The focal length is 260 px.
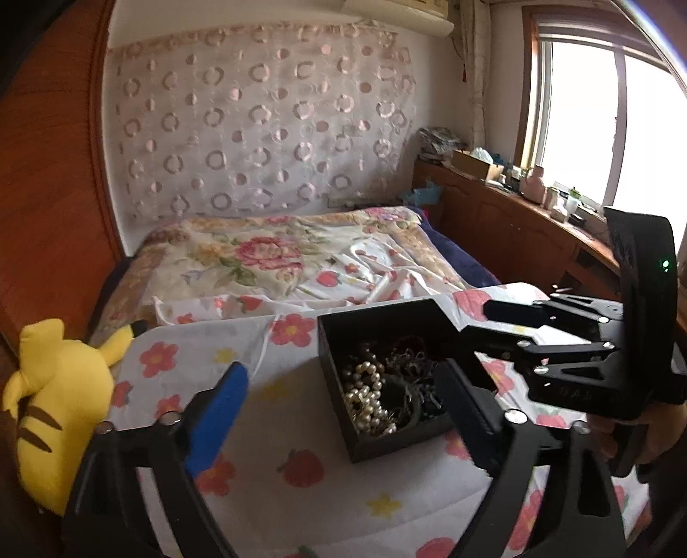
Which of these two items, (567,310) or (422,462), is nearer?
(567,310)

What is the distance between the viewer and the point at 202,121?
4.351 feet

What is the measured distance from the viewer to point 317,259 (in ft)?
3.16

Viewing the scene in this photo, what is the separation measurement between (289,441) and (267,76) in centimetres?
198.2

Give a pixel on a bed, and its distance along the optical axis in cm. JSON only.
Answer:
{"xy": [275, 253], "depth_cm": 98.4}

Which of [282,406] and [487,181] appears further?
[487,181]

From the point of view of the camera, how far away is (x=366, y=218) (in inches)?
50.64

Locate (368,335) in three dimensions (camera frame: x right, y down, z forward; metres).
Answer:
(0.026, 0.044, 0.268)

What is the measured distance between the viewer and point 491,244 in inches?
57.02

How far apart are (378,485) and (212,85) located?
2056 millimetres

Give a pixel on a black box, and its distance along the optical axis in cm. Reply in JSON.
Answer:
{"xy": [343, 330], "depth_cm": 25.5}

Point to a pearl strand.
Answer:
(369, 399)

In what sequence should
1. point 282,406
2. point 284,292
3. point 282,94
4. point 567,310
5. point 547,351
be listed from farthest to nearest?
point 282,94, point 284,292, point 282,406, point 567,310, point 547,351

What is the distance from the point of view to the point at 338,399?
19.4cm

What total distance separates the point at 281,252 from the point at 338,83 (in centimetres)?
141.9

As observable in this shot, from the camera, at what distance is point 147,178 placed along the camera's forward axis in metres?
1.39

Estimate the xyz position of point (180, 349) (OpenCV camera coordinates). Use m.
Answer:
(-0.190, 0.067, 0.263)

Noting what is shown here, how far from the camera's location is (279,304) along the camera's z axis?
61.9 cm

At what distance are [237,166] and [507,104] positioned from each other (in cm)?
207.4

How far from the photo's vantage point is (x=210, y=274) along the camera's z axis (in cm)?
83.3

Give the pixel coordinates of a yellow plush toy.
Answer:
(59, 386)

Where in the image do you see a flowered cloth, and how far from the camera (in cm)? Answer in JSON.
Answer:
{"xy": [275, 463], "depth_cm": 17.9}
